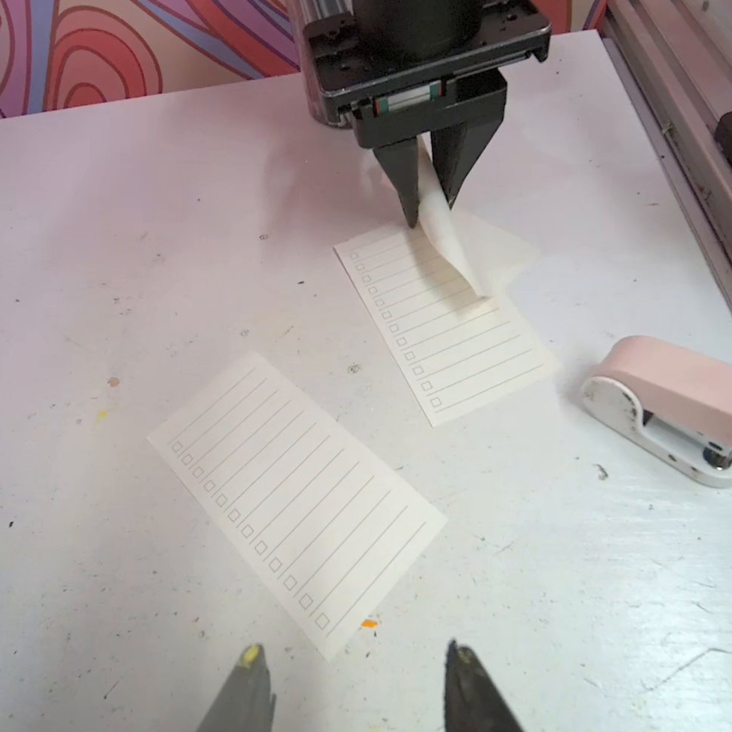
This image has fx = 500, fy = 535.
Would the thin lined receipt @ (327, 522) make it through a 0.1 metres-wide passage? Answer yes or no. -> yes
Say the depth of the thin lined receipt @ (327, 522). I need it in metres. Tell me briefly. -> Roughly 0.216 metres from the viewpoint.
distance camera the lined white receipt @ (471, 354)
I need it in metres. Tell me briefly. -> Maybe 0.253 metres.
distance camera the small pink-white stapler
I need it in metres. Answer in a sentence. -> Its depth is about 0.186 metres.
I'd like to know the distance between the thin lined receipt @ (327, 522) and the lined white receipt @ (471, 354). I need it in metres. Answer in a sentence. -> The distance is about 0.106 metres.
